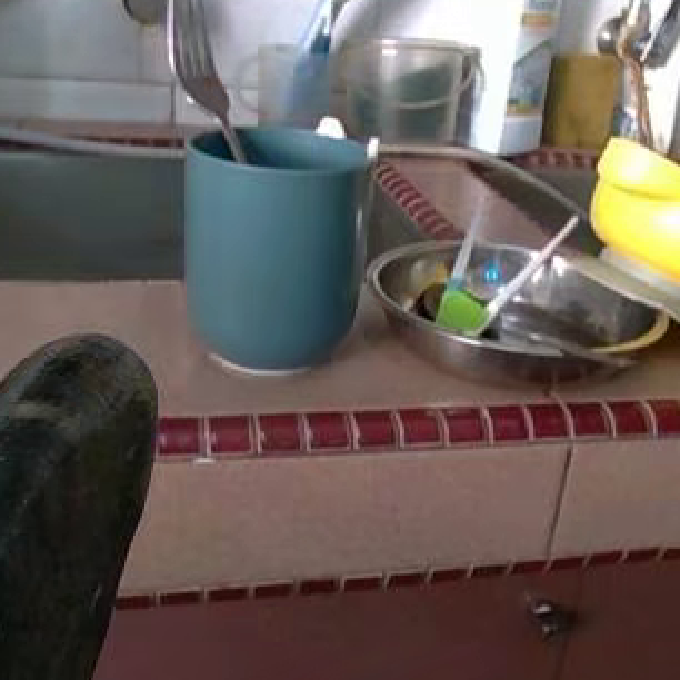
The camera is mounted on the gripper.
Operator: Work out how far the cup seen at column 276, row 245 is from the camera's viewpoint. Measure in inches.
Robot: 13.9in
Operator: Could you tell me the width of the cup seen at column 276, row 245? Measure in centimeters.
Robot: 7.5cm
